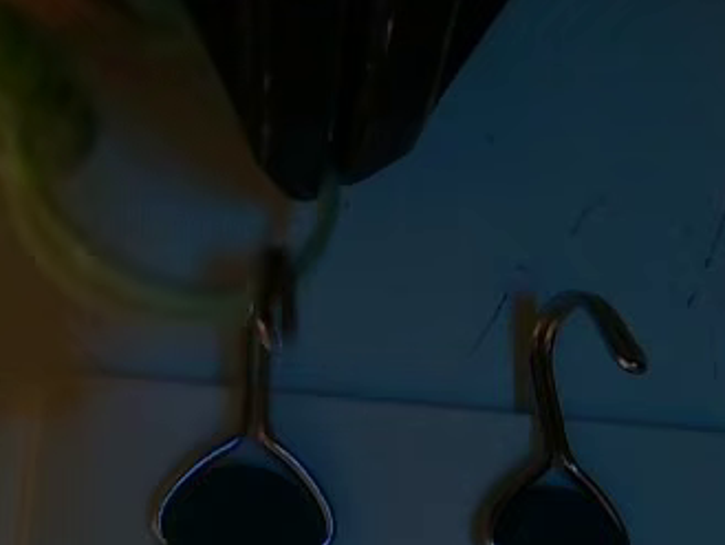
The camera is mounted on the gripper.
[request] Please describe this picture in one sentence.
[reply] In a dim, bluish scene, a dark gripper points down toward a metal hook with a blurry greenish loop beside it, and another curved metal hook is on the right.
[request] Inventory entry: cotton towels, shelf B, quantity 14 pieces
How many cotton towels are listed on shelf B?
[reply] 14 pieces
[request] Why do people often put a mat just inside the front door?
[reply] It catches dirt and water from shoes so the floor stays cleaner.
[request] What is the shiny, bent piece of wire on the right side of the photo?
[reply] It is a metal hook with a curved top.
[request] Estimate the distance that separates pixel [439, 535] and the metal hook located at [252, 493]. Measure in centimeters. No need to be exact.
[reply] 3 cm
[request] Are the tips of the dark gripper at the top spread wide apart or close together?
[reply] Close together
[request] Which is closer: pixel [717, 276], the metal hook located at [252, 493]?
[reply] the metal hook located at [252, 493]
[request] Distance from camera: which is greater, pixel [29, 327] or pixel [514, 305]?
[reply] pixel [514, 305]
